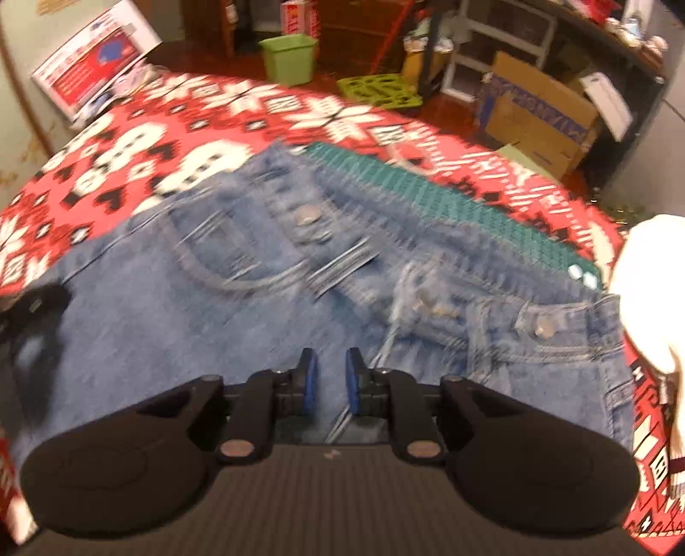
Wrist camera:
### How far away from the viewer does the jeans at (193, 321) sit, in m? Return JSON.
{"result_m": 0.176}

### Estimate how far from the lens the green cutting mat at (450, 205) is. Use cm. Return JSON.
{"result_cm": 24.2}

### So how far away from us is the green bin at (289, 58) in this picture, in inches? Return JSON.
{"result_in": 47.5}

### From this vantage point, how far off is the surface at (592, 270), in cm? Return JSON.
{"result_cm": 21.8}

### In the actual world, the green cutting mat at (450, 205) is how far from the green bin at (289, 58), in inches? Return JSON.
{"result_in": 54.9}

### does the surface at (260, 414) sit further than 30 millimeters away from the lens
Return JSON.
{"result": true}

